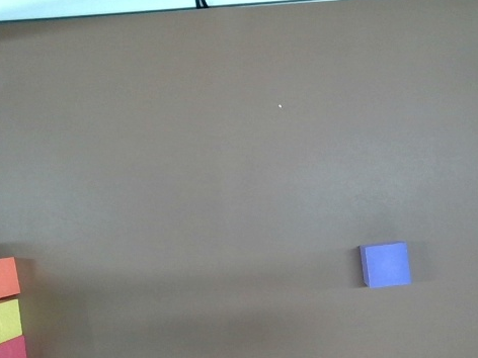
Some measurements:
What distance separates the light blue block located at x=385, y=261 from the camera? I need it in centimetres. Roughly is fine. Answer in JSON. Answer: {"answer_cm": 56}
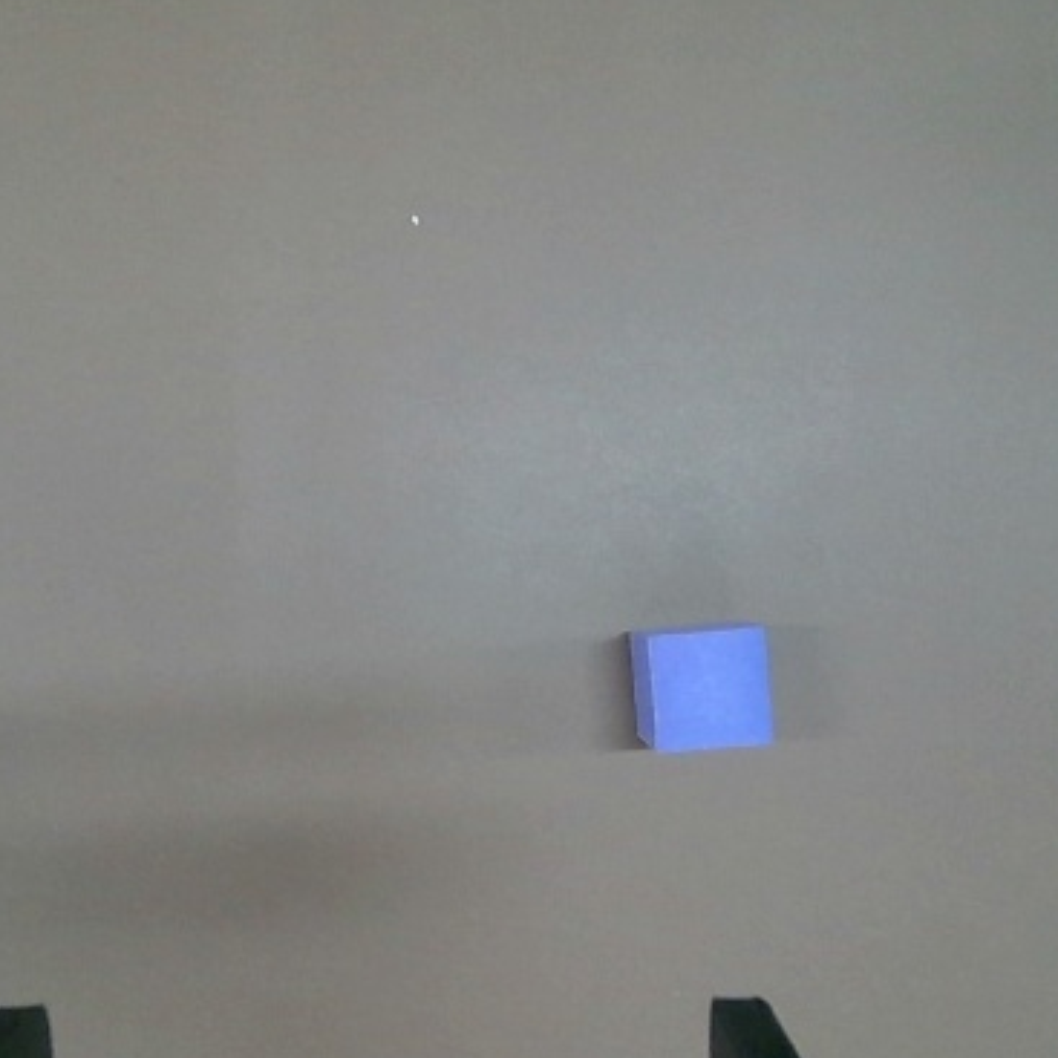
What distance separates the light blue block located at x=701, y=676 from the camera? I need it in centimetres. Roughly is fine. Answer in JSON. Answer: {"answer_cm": 56}
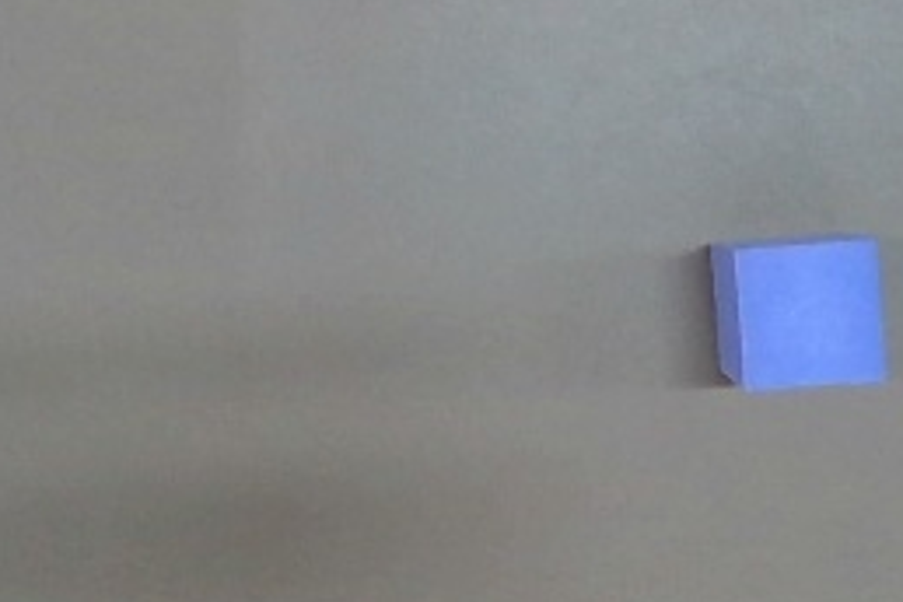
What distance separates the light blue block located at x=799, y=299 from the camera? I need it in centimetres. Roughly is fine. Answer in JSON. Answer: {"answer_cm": 57}
